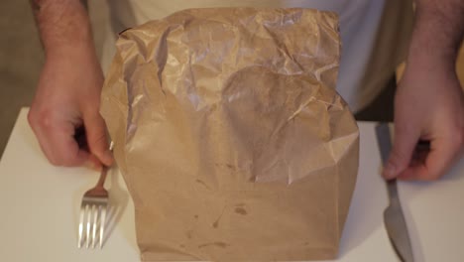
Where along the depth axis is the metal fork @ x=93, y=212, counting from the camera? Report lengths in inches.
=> 30.3 inches.
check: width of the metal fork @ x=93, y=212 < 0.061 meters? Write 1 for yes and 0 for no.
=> 1
